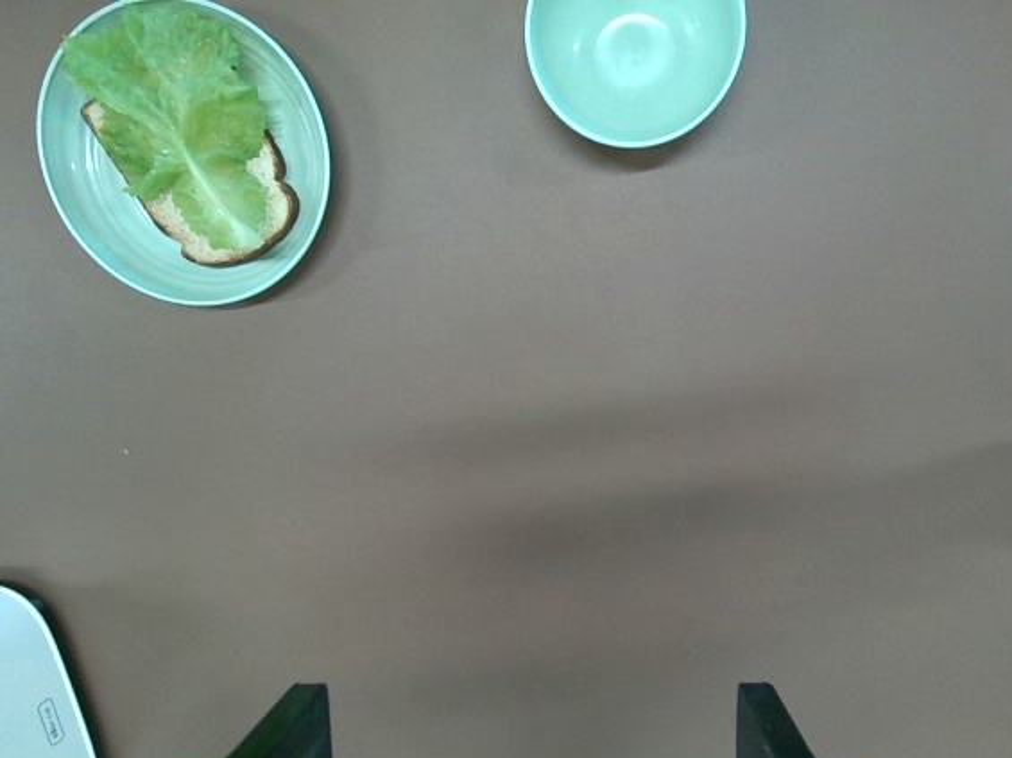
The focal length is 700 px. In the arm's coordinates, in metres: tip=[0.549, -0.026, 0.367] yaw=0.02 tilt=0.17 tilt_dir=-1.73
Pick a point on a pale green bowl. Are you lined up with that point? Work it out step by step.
Pale green bowl: pixel (631, 72)
Going straight down, the gripper lands at: (580, 394)
Gap right in the image: about 0.038 m
Gap up in the image: about 0.222 m
Image right, in the arm's axes = (cos(yaw), sin(yaw)) = (cos(0.02), sin(0.02)) = (1.000, 0.020)
Image up, in the arm's axes = (-sin(yaw), cos(yaw)) = (-0.020, 1.000)
Move = gap right * image right + gap up * image up = 0.038 * (1.000, 0.020) + 0.222 * (-0.020, 1.000) = (0.034, 0.223) m
Goal = tip + move = (0.549, -0.026) + (0.034, 0.223) = (0.583, 0.197) m
Distance to move = sqrt(0.034^2 + 0.223^2) = 0.226 m
Lined up (within 0.02 m)? 0.226 >= 0.02, so no
